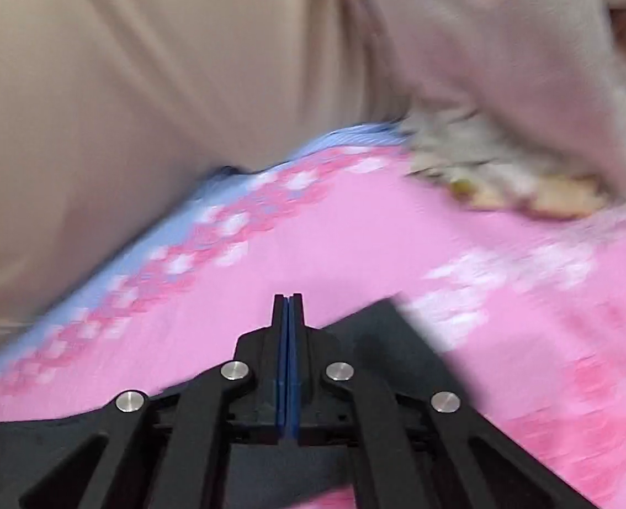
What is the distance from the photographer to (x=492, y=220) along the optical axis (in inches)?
11.14

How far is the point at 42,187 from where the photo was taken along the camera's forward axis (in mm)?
367

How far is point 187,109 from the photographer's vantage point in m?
0.372

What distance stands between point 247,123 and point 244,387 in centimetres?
38.6

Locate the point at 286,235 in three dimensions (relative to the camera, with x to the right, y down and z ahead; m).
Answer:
(-0.025, -0.019, 0.329)

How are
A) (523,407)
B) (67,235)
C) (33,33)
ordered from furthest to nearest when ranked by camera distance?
(67,235) > (33,33) > (523,407)

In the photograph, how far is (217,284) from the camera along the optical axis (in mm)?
329

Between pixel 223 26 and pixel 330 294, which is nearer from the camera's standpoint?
pixel 330 294

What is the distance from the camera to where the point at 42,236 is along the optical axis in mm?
415

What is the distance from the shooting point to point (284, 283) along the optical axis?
0.284 meters

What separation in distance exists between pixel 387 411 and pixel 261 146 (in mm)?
411

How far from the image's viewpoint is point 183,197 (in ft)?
1.657

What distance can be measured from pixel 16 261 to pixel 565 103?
2.418ft

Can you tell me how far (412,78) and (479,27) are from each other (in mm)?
128

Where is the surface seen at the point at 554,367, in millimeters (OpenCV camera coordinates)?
(129, 63, 143)

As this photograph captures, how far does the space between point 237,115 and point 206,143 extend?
0.192 feet

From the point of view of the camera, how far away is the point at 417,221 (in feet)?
0.887

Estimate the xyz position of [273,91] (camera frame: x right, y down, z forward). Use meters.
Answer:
(-0.046, -0.197, 0.381)

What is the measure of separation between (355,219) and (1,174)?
0.480 m

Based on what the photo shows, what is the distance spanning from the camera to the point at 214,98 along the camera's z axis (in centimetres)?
36.9

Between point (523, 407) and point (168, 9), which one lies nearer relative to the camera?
point (523, 407)

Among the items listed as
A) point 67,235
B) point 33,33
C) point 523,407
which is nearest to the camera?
point 523,407

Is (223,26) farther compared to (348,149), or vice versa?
(348,149)
